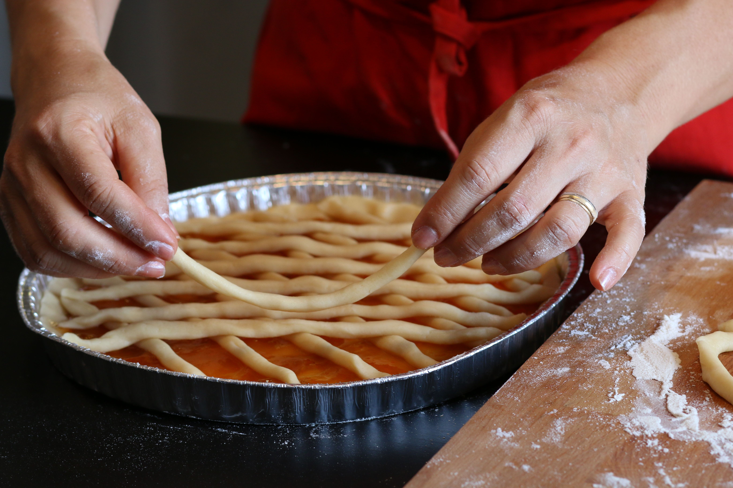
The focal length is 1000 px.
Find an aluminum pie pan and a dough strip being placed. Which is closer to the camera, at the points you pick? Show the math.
Aluminum pie pan: pixel (299, 396), depth ≈ 44.2 cm
Dough strip being placed: pixel (299, 301), depth ≈ 49.9 cm
Comparison: 44.2 < 49.9
Closer: aluminum pie pan
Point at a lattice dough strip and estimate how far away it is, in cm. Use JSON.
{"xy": [323, 287], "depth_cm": 55.2}
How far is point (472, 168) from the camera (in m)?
0.440
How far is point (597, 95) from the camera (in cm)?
47.9
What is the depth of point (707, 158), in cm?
73.1
